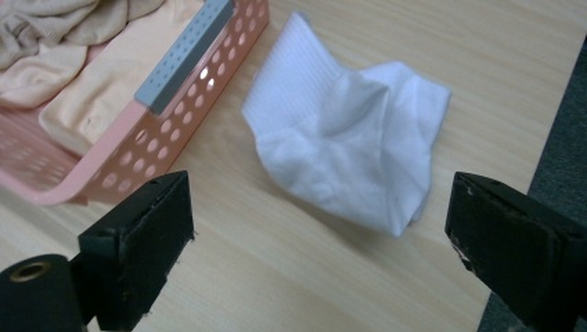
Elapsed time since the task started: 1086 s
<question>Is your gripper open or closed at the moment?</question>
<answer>Open</answer>
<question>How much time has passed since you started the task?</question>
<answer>1086 s</answer>
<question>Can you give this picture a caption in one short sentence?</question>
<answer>A crumpled white sock lies on a pale wooden table beside a pink basket of fabric items.</answer>
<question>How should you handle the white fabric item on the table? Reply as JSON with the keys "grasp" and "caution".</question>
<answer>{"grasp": "pinch a raised fold of the fabric and lift gently", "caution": "it is soft and will change shape, so avoid dragging or snagging it"}</answer>
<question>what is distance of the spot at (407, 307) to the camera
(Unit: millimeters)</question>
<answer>193 millimeters.</answer>
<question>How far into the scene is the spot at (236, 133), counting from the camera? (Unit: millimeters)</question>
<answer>233 millimeters.</answer>
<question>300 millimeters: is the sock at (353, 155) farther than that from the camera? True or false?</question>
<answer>False.</answer>
